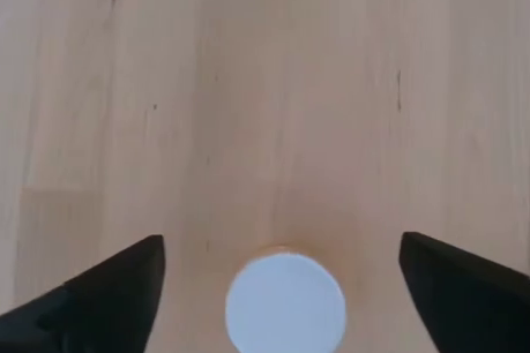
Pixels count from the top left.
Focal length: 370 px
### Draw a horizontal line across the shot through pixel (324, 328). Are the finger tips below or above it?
Above.

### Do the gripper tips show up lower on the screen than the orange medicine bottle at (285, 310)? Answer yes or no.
No.

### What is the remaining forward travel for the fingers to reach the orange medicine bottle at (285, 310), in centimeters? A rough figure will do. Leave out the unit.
2

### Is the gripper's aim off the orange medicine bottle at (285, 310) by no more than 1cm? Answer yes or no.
No.

